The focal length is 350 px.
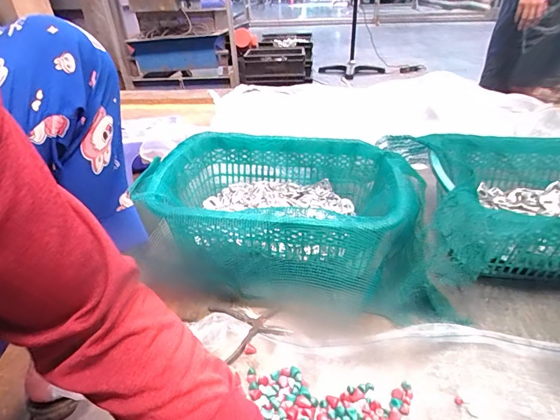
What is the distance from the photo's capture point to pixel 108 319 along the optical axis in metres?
0.251

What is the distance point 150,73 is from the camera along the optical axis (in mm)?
2444

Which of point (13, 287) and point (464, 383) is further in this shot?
point (464, 383)

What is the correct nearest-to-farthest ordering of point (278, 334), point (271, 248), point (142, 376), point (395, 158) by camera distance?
point (142, 376)
point (278, 334)
point (271, 248)
point (395, 158)

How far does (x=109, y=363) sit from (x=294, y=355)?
1.027 feet

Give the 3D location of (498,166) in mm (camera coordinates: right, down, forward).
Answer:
(520, -105, 827)

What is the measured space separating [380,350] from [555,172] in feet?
2.168

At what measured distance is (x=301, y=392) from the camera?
46.4cm

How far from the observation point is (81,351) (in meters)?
0.244

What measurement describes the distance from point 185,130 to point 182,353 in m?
1.028

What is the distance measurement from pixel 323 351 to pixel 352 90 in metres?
1.346

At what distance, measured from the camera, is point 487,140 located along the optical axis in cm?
81.2

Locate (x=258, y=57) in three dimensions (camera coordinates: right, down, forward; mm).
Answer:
(-122, -864, 1966)

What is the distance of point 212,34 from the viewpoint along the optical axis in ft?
7.298

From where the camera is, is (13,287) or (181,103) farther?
(181,103)

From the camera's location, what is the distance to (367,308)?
0.604 m

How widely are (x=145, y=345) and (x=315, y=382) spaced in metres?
0.300

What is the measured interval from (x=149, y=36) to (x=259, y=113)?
3.961ft

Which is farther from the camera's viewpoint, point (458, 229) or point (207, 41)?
point (207, 41)

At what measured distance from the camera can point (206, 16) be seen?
224.4 centimetres

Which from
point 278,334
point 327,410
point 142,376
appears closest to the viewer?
point 142,376

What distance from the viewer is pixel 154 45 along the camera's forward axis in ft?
7.795

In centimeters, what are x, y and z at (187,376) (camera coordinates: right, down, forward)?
(-6.8, 12.2, 25.5)
